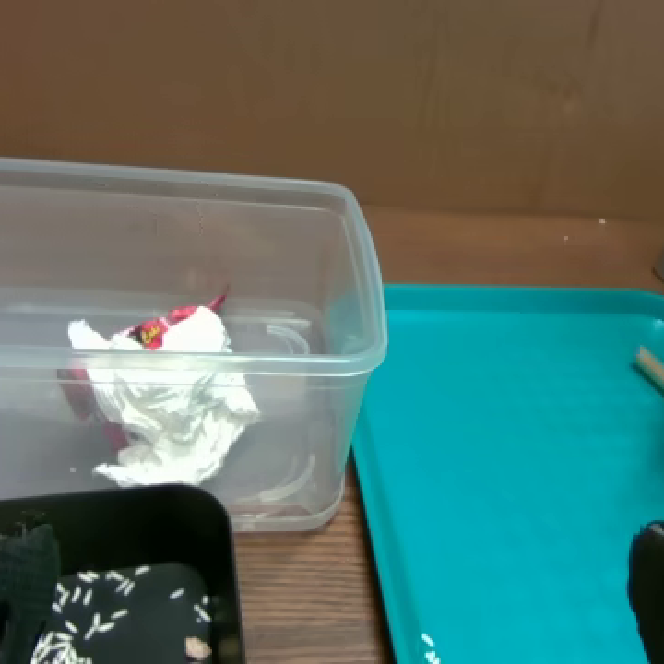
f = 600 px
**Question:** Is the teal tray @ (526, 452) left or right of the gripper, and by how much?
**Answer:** Right by 103 millimetres.

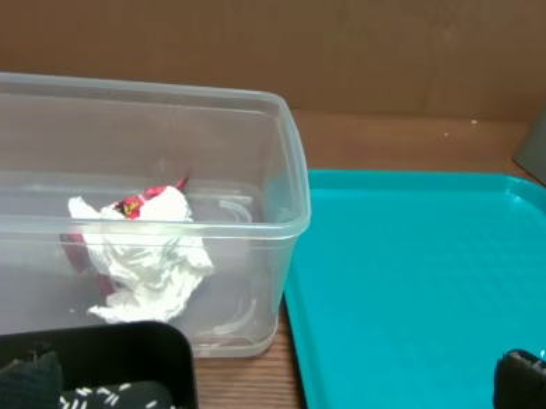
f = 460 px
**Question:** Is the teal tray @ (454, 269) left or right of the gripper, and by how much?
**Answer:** Right by 143 millimetres.

